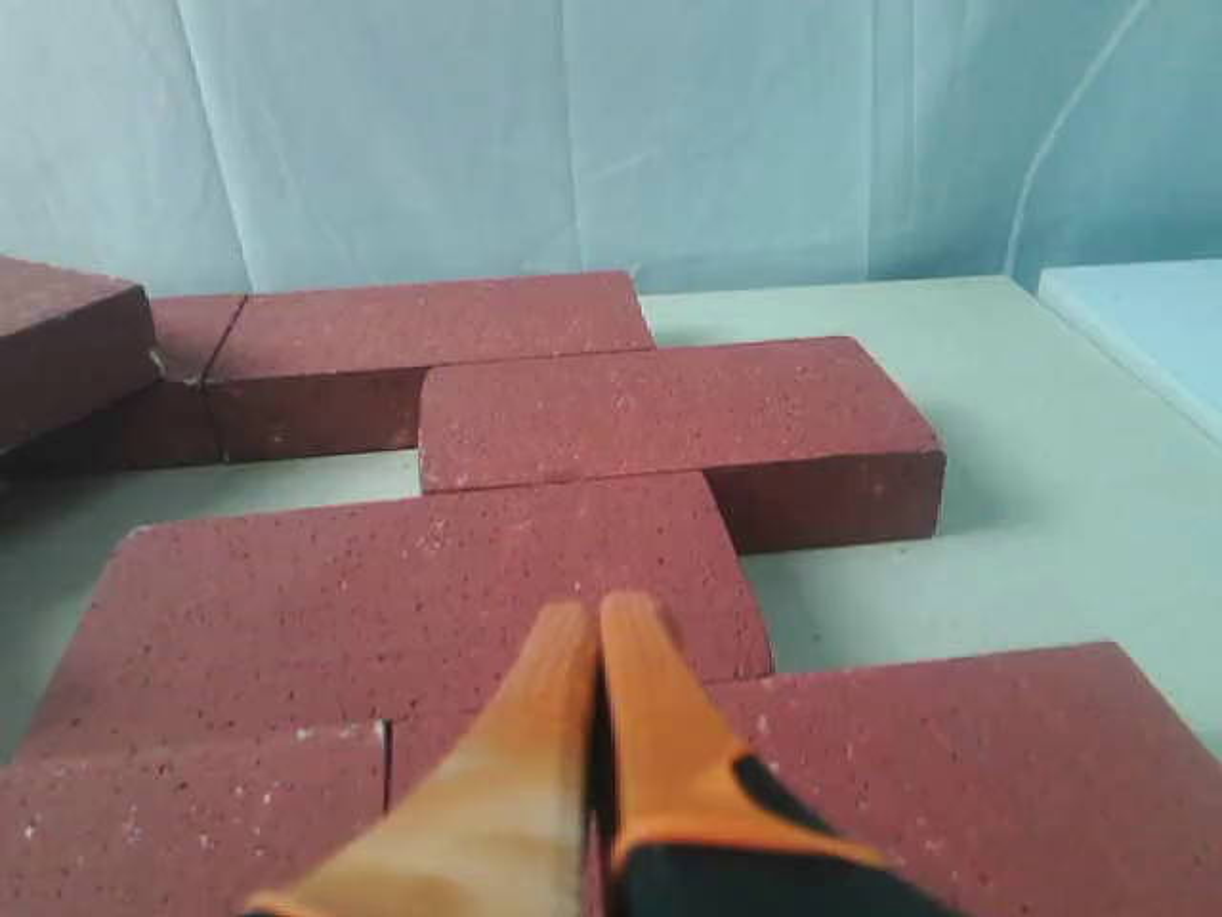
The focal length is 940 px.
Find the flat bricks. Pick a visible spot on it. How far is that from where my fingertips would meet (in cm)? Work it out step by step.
Where the fingertips would meet: pixel (604, 668), depth ≈ 12.0 cm
Flat bricks: pixel (422, 583), depth ≈ 34.6 cm
Forward = object depth - fingertip depth = 34.6 - 12.0 = 22.6 cm
Right of the fingertips ≈ -6.8 cm
Down from the fingertips ≈ 2.9 cm
Straight-line distance = √(forward² + right² + down²) = √(22.6² + (-6.8)² + 2.9²) = 23.8 cm
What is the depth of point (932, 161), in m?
0.697
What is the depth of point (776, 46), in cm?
64.7
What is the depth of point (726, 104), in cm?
66.3
